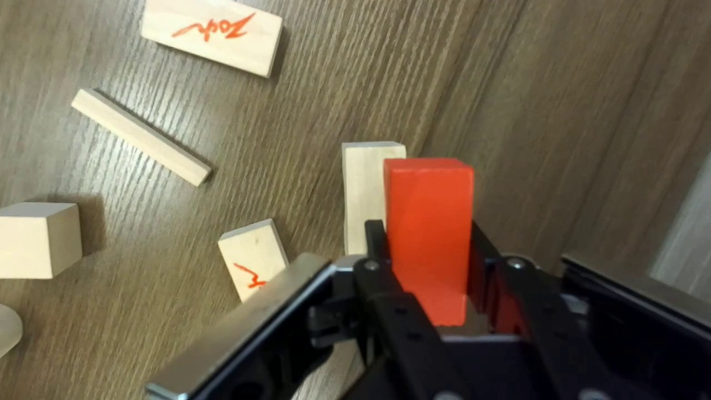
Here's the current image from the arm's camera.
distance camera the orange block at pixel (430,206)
15 centimetres, roughly.
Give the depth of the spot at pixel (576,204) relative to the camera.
Somewhere near 25 centimetres.
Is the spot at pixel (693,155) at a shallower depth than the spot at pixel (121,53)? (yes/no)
No
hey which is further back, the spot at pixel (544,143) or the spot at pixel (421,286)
The spot at pixel (544,143).
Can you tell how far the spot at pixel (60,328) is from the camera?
The spot at pixel (60,328) sits about 23 centimetres away.
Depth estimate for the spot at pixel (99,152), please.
Depth: 21 centimetres.
